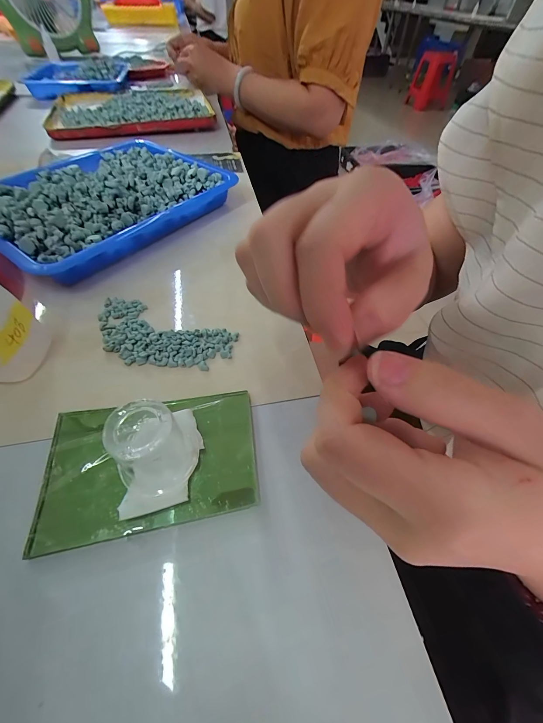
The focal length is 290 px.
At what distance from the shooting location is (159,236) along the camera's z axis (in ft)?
0.890

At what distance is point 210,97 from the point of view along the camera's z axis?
22.29 inches

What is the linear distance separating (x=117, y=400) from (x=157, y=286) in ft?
0.338

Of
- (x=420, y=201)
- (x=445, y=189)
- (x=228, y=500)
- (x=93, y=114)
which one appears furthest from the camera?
(x=420, y=201)

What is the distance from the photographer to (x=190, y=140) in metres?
0.459

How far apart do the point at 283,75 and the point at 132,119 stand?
379mm

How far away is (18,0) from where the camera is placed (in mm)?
677

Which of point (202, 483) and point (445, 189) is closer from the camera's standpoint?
point (202, 483)

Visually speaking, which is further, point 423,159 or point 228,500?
point 423,159

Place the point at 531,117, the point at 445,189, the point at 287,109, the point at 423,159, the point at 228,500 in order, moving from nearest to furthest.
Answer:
the point at 228,500
the point at 531,117
the point at 445,189
the point at 287,109
the point at 423,159

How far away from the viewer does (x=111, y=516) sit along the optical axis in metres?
0.133

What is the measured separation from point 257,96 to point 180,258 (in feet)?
1.806

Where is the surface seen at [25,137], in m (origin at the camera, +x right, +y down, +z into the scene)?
(-0.372, -0.339, 0.439)

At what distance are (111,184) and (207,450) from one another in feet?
0.797

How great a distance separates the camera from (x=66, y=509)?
134 millimetres

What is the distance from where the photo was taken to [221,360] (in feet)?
0.637

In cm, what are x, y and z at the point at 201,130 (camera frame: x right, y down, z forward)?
(-10.8, -35.7, 44.8)

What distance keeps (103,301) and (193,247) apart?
0.309 ft

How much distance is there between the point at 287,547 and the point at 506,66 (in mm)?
292

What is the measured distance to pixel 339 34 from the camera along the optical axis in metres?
0.464

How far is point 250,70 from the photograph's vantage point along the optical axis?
22.24 inches

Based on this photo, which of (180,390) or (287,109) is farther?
(287,109)

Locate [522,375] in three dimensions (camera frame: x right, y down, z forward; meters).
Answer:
(0.155, 0.009, 0.179)
